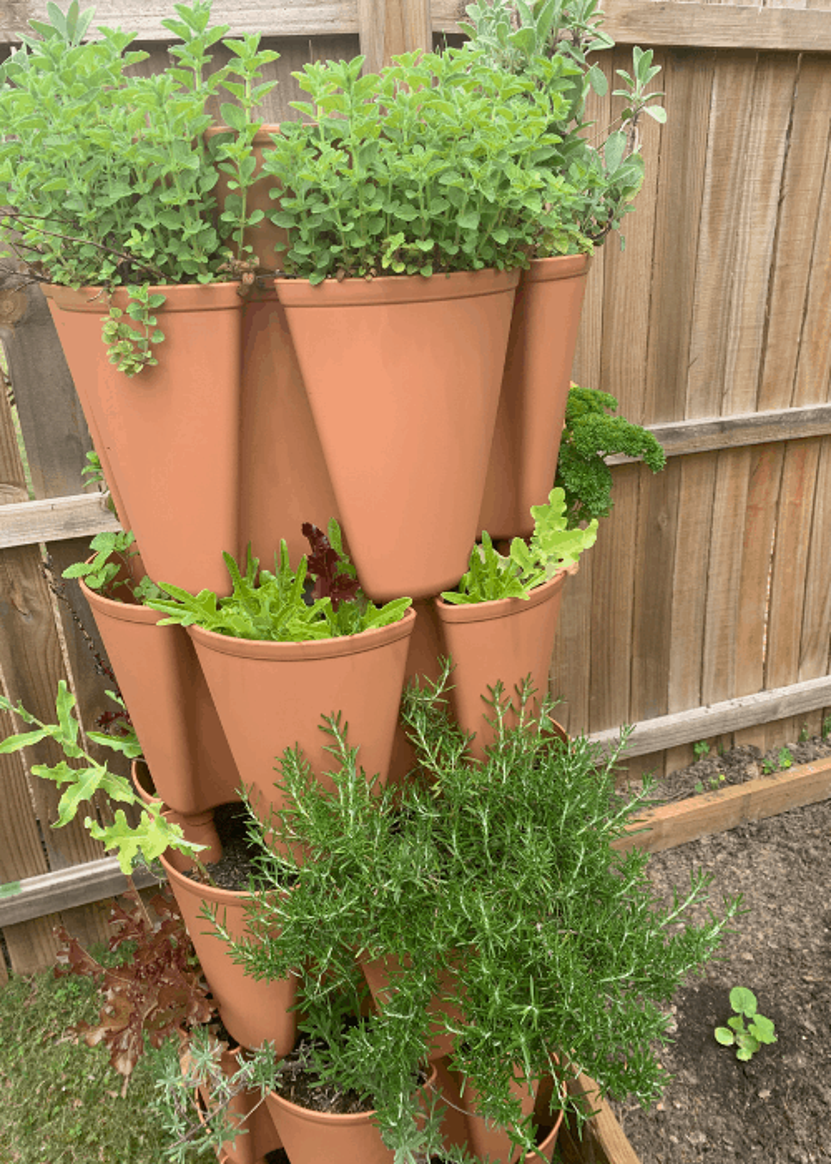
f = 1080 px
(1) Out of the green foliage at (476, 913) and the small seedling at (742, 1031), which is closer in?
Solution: The green foliage is closer.
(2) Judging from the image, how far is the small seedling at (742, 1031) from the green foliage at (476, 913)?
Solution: Around 79.7 cm.
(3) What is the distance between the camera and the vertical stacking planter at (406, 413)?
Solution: Roughly 85.8 cm from the viewpoint.
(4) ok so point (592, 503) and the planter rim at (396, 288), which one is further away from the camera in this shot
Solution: Point (592, 503), I'd say.
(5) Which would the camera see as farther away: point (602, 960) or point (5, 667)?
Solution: Point (5, 667), by depth.
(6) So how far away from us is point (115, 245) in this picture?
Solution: I'd say 85.2 cm.
